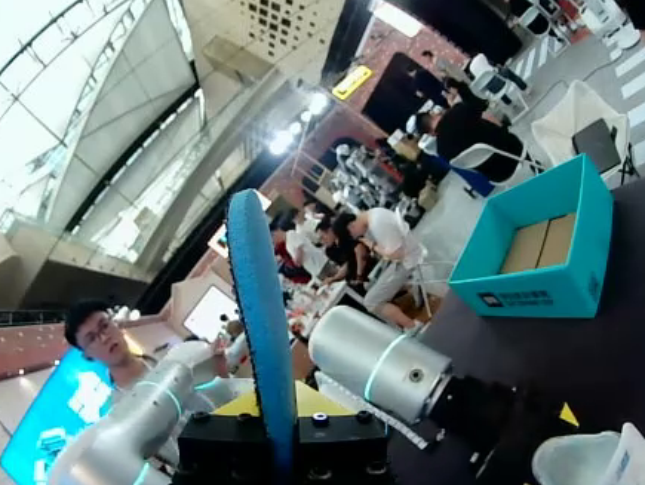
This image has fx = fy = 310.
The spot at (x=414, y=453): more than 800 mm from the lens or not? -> No
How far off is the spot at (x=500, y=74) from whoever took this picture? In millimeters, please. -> About 3190 mm
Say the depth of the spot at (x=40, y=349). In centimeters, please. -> About 251.2 cm
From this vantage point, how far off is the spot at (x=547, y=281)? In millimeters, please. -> About 431 mm
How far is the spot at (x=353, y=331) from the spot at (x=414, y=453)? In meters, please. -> About 0.422 m
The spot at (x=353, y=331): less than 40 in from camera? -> Yes
